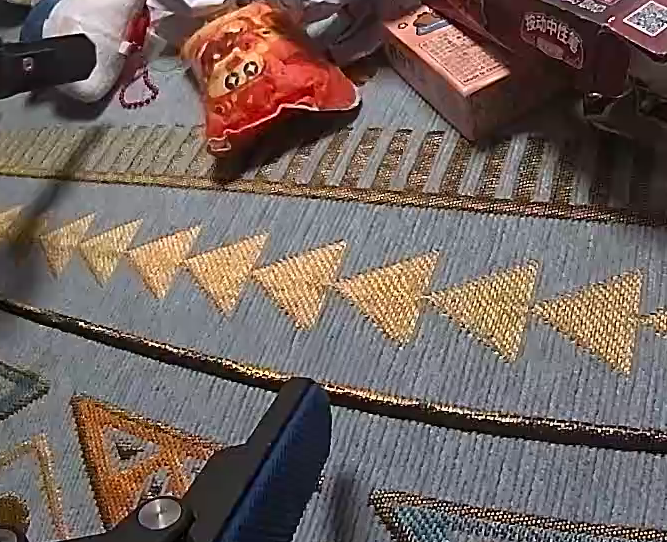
1. How far does the camera sit from the long dark box at 562,16? Write numbers in words.
five inches
2. How far does the camera sit from the spot at 4,114? Write numbers in words.
twelve inches
3. How far does the camera sit from the orange snack packet at 267,76? Write numbers in words.
eight inches
